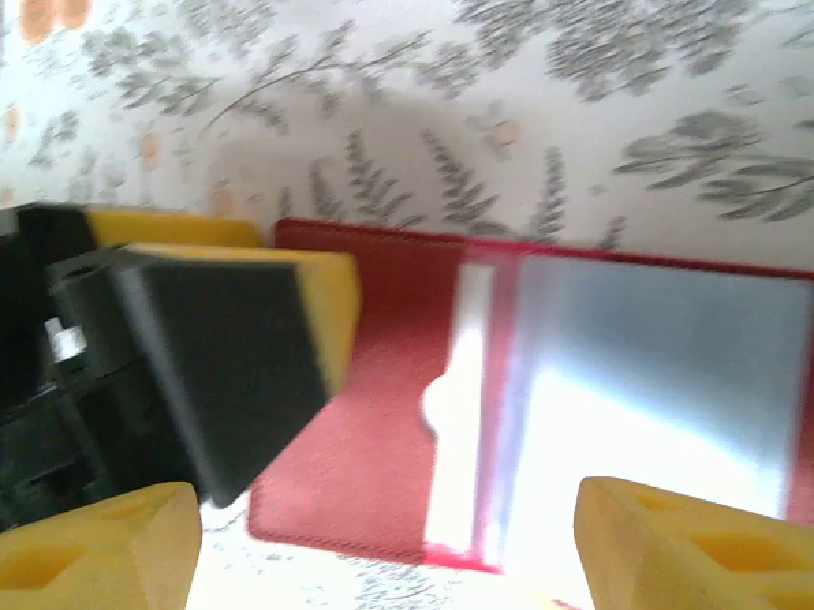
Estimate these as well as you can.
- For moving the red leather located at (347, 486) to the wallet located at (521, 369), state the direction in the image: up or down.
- up
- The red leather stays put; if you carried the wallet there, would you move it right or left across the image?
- left
